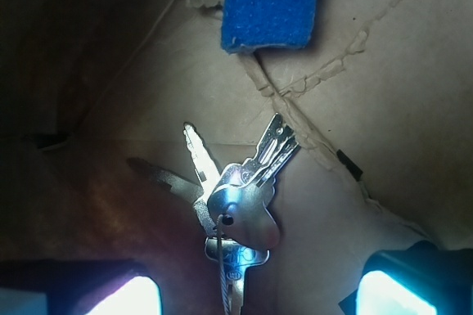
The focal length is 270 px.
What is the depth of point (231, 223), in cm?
11.7
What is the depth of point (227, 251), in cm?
12.1
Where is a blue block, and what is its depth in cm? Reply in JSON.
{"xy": [266, 15], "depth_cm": 8.4}
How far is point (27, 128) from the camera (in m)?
0.100
